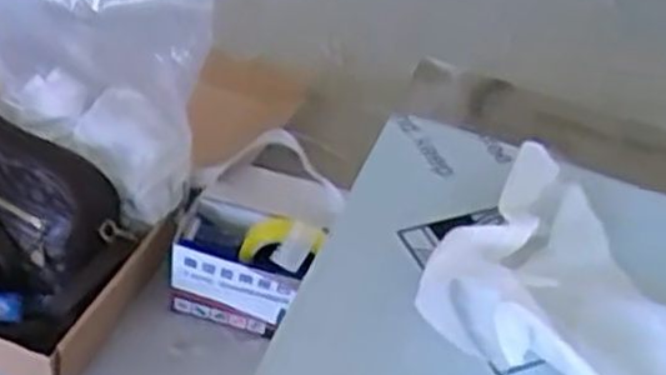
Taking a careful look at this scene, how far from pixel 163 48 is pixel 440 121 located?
404 mm

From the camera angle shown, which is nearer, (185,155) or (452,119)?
(452,119)

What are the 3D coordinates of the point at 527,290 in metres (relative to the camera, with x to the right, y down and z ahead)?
(0.083, 0.044, 0.424)

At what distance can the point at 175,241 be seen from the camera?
0.952 metres

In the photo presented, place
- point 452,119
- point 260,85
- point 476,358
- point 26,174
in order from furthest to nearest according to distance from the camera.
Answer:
point 260,85
point 26,174
point 452,119
point 476,358

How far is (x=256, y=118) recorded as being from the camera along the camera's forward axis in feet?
4.174

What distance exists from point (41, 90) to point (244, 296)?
30.2cm

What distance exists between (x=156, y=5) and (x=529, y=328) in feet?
1.766

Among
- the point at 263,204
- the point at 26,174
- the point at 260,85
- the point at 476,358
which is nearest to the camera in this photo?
the point at 476,358

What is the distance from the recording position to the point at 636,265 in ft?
1.543

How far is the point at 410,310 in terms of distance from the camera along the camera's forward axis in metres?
0.443

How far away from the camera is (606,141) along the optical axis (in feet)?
1.833

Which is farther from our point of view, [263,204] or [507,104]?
[263,204]

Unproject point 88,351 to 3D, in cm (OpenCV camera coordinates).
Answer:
(-23.8, 16.0, 91.8)

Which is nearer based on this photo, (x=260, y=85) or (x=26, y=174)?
(x=26, y=174)

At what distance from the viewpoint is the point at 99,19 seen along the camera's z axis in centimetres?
87.4

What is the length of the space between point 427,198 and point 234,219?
506mm

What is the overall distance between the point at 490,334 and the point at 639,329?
2.70 inches

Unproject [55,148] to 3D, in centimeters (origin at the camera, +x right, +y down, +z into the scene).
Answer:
(-27.5, -3.9, 93.2)

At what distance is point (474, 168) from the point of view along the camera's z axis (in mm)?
524

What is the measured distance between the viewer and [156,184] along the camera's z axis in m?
0.979

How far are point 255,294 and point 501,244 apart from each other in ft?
1.769

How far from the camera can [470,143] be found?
0.539 metres
